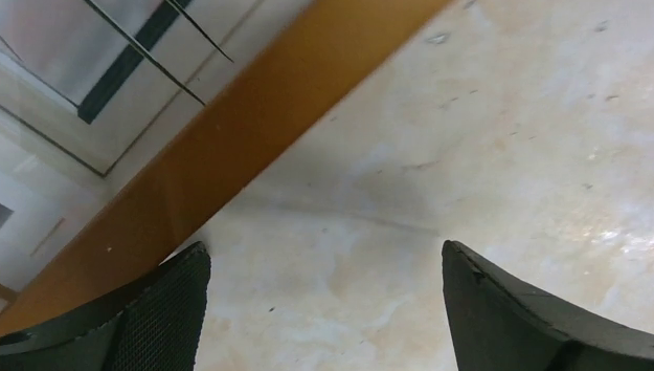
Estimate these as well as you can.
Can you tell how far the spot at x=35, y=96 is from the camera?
120 millimetres.
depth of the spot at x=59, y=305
149 millimetres.
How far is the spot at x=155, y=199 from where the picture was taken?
135 millimetres.
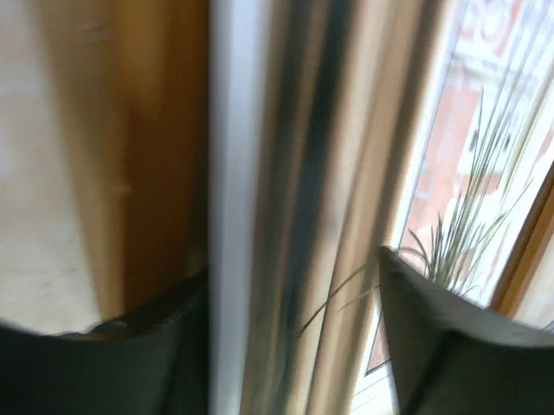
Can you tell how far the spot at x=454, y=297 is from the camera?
96 millimetres.
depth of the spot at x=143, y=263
130 millimetres.
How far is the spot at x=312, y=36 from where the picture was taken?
123 millimetres.
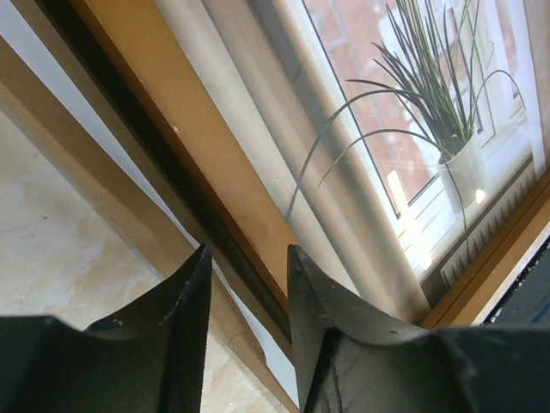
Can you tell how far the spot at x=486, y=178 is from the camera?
292 millimetres.
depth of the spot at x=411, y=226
255 millimetres.
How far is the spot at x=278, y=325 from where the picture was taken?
200 millimetres.
